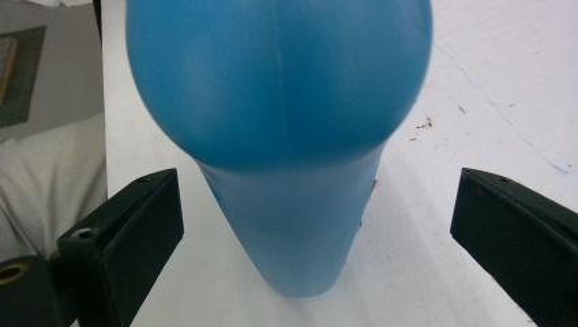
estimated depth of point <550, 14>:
29 cm
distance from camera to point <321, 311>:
17 cm
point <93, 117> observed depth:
43 cm
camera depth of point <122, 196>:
8 cm
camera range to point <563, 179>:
20 cm
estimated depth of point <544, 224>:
6 cm
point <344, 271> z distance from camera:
18 cm
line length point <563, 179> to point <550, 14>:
19 cm
